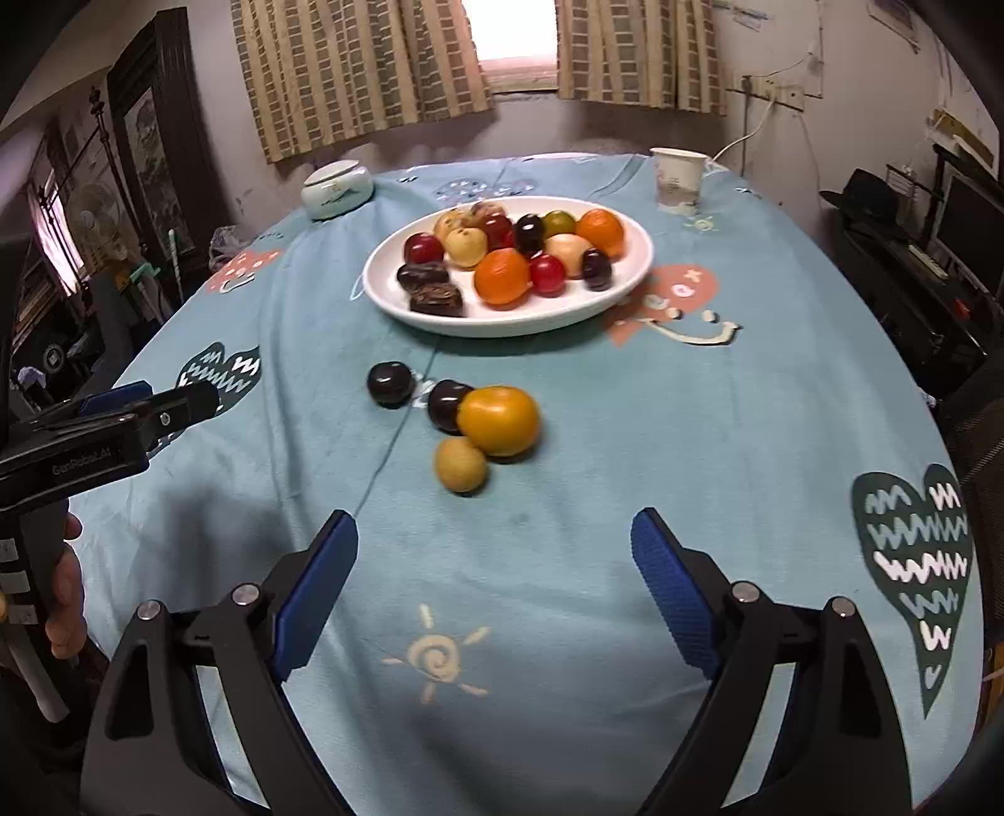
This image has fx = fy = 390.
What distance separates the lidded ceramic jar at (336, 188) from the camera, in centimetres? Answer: 54.1
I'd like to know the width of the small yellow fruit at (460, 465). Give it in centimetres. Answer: 3.0
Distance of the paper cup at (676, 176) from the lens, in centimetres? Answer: 36.7
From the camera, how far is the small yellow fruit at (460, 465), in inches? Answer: 7.2
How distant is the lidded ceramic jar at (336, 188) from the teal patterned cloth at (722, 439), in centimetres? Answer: 66.4
